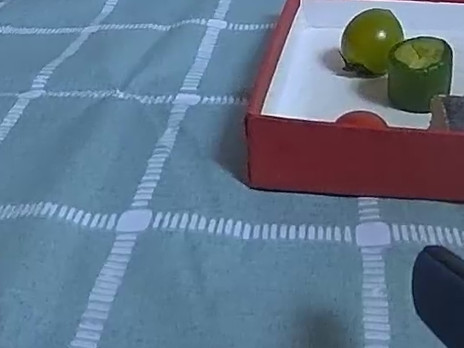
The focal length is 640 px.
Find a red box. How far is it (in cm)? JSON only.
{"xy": [296, 151], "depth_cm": 23.7}
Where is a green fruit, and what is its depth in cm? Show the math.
Location: (367, 39)
Endpoints: (353, 72), (386, 9)
Apparent span = √((386 − 353)² + (72 − 9)²) = 71 px
Physical span ≈ 3.7 cm
Distance = focal length × physical span ÷ apparent span = 640 × 3.7 ÷ 71 = 33.4 cm
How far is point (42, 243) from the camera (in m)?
0.23
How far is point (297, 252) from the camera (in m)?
0.22
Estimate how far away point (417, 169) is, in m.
0.23
